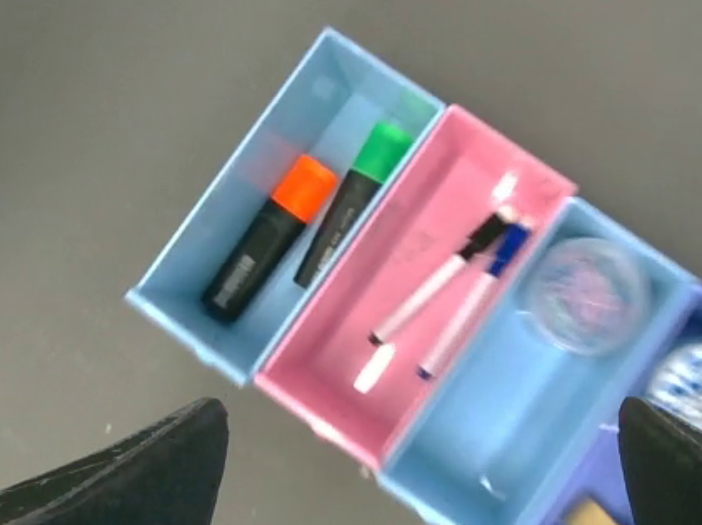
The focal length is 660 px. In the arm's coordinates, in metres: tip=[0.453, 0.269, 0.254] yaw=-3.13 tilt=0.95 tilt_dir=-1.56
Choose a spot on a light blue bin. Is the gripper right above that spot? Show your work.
Light blue bin: pixel (514, 417)
Spot straight below the gripper: (427, 390)
Error right in the picture ≈ 0.051 m
Error up in the picture ≈ -0.018 m
Picture right, in the arm's axes = (cos(yaw), sin(yaw)) = (cos(-3.13), sin(-3.13)) = (-1.000, -0.012)
Picture up, in the arm's axes = (-sin(yaw), cos(yaw)) = (0.012, -1.000)
Move = error right * picture right + error up * picture up = 0.051 * (-1.000, -0.012) + (-0.018) * (0.012, -1.000) = (-0.051, 0.017) m
Target = tip + move = (0.453, 0.269) + (-0.051, 0.017) = (0.402, 0.286) m
Length of the move = sqrt((-0.051)^2 + 0.017^2) = 0.054 m
Lined up (within 0.02 m)? 0.054 >= 0.02, so no
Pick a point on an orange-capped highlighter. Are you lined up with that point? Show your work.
Orange-capped highlighter: pixel (307, 187)
Spot straight below the gripper: (427, 390)
Error right in the picture ≈ -0.069 m
Error up in the picture ≈ 0.113 m
Picture right, in the arm's axes = (cos(yaw), sin(yaw)) = (cos(-3.13), sin(-3.13)) = (-1.000, -0.012)
Picture up, in the arm's axes = (-sin(yaw), cos(yaw)) = (0.012, -1.000)
Move = error right * picture right + error up * picture up = -0.069 * (-1.000, -0.012) + 0.113 * (0.012, -1.000) = (0.070, -0.112) m
Target = tip + move = (0.453, 0.269) + (0.070, -0.112) = (0.523, 0.157) m
Length of the move = sqrt(0.070^2 + (-0.112)^2) = 0.132 m
Lined up (within 0.02 m)? 0.132 >= 0.02, so no
